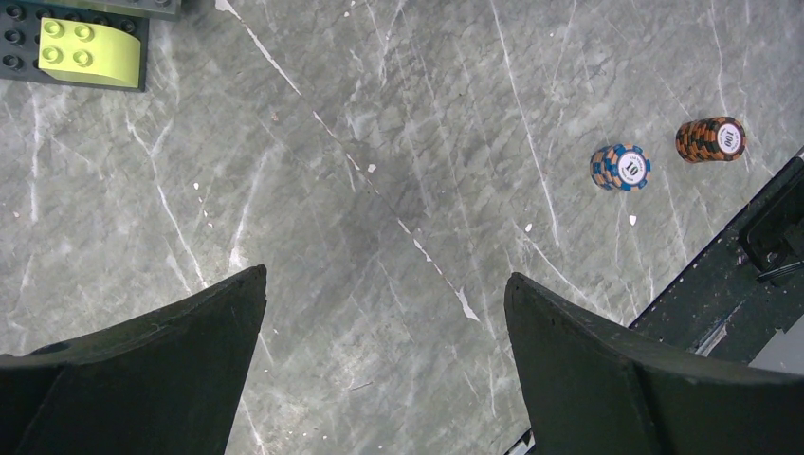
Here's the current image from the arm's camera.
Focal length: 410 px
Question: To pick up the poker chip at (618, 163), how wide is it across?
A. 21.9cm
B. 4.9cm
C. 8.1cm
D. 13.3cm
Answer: B

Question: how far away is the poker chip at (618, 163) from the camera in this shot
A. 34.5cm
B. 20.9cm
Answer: A

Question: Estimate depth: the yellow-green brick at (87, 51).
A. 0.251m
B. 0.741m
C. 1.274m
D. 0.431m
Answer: A

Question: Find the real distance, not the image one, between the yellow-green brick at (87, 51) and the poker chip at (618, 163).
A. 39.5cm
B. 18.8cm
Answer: A

